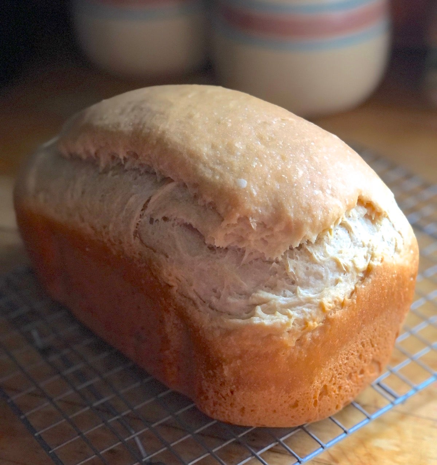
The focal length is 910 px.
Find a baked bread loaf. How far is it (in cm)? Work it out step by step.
Pixel: (224, 250)
Opposite edges: (37, 152), (394, 342)
Apparent span = √((394 − 37)² + (342 − 152)²) = 404 px
Real span ≈ 18.0 cm
Distance = focal length × real span ÷ apparent span = 910 × 18.0 ÷ 404 = 40.5 cm
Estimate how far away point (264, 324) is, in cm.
37.6
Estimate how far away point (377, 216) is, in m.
0.410
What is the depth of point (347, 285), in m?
0.392
